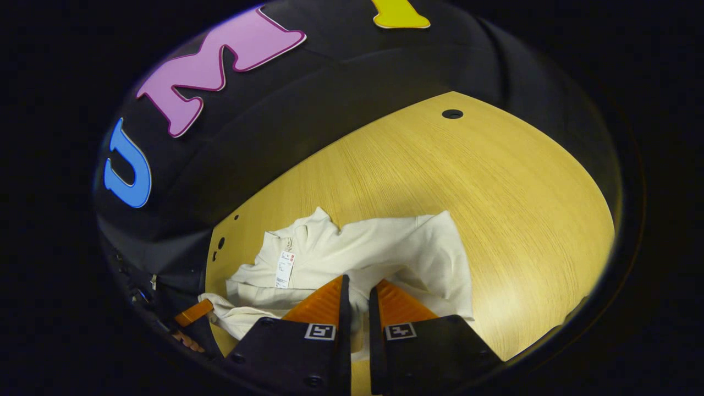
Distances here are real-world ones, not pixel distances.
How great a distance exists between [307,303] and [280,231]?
30.8 centimetres

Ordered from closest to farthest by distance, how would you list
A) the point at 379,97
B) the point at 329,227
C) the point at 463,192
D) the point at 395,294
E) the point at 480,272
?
1. the point at 395,294
2. the point at 480,272
3. the point at 463,192
4. the point at 329,227
5. the point at 379,97

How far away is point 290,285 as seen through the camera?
0.28 m

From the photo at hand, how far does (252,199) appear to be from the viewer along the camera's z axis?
54.5cm

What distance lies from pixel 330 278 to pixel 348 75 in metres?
0.46

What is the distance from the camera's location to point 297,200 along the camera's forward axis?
0.42 meters

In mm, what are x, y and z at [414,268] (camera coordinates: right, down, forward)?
(77, 94, 197)

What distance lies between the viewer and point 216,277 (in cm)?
42.5

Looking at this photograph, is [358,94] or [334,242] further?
[358,94]

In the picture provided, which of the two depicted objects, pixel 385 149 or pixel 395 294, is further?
pixel 385 149

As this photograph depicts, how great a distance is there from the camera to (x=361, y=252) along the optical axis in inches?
9.89

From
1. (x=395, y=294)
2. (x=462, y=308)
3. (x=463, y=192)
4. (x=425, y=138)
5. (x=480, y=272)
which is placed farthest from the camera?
(x=425, y=138)

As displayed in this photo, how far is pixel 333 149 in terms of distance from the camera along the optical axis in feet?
1.55

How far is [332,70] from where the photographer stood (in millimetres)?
277

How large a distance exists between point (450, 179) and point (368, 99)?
31.1 centimetres

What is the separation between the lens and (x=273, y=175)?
1.633ft

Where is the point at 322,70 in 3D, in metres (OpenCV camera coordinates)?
(-0.065, -0.318, 0.268)

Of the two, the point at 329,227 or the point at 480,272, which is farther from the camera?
the point at 329,227

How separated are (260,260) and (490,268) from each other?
1.384 feet

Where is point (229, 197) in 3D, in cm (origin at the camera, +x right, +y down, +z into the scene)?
(-41.7, -2.0, 49.2)

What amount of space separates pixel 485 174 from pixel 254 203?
0.62 meters

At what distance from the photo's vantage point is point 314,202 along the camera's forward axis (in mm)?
379

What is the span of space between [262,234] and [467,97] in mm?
750
